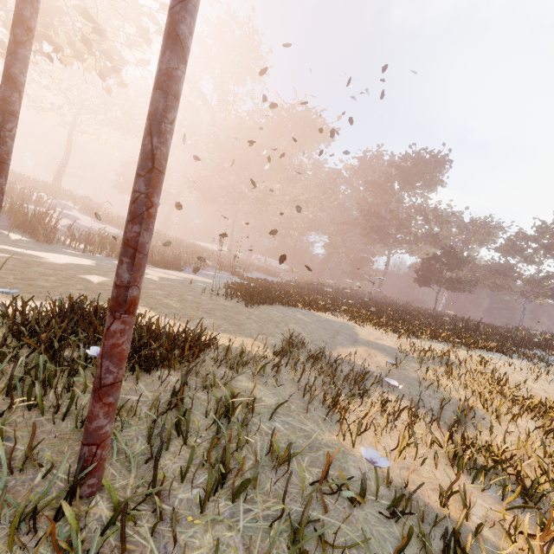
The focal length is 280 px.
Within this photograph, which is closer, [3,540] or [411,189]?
[3,540]

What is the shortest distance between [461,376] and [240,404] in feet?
26.0

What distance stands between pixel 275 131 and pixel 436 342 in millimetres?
48718

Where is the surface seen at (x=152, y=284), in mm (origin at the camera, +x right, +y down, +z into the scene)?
(-4488, 266, 10008)

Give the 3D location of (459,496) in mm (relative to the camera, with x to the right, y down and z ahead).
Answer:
(1774, 2137, 2697)

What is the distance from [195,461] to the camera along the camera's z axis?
2.21 metres

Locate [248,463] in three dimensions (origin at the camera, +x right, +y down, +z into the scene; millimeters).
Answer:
(-241, 1595, 2369)

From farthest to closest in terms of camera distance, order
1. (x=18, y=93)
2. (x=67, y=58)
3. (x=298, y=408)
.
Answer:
(x=67, y=58)
(x=298, y=408)
(x=18, y=93)

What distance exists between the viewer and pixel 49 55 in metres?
11.7

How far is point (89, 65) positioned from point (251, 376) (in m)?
16.9

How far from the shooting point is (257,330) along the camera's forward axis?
25.0 feet

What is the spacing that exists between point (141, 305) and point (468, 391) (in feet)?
27.7

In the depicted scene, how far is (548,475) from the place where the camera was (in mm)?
3645

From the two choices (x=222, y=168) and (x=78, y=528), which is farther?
(x=222, y=168)

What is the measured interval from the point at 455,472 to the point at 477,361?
6.67 metres

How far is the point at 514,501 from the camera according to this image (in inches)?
126

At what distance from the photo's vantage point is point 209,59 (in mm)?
46344

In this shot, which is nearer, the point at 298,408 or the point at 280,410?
the point at 280,410

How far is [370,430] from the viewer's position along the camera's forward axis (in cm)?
395

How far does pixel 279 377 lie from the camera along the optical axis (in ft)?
14.8

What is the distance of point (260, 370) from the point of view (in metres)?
4.26

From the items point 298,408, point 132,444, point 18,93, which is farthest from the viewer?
point 298,408

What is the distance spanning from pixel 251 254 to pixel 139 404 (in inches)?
2301
